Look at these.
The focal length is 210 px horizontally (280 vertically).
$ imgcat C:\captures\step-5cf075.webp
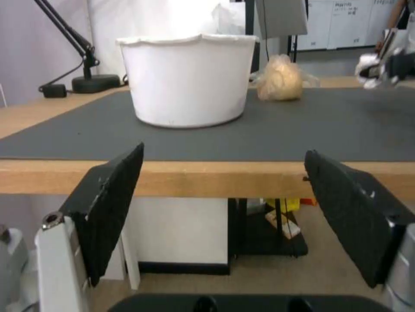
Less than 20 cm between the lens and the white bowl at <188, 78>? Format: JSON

{"result": false}

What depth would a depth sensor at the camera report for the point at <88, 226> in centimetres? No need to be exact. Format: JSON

{"result_cm": 8}

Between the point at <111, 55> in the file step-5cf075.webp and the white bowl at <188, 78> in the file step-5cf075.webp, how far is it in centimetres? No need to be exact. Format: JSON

{"result_cm": 71}

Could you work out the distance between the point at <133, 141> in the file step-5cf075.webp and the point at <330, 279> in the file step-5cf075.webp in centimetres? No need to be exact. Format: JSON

{"result_cm": 119}

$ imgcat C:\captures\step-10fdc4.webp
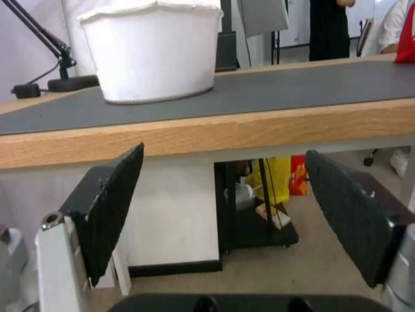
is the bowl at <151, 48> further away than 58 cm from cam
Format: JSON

{"result": false}

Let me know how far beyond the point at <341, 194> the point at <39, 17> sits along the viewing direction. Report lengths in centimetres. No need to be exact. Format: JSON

{"result_cm": 67}

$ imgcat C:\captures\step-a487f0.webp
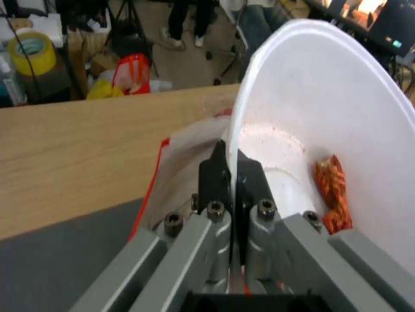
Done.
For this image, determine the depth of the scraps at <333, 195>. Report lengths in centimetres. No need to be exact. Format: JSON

{"result_cm": 22}

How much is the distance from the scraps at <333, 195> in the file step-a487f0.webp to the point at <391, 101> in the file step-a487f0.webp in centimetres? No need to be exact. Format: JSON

{"result_cm": 8}

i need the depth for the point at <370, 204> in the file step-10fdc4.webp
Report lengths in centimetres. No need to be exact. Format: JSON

{"result_cm": 8}

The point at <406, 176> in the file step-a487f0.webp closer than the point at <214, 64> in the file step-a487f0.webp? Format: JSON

{"result": true}

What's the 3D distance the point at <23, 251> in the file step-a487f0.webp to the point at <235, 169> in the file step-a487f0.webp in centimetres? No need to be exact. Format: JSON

{"result_cm": 43}

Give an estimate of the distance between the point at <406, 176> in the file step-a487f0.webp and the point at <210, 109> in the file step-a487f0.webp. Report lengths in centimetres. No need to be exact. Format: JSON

{"result_cm": 52}

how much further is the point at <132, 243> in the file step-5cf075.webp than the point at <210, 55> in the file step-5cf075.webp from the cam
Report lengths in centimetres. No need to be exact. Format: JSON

{"result_cm": 79}

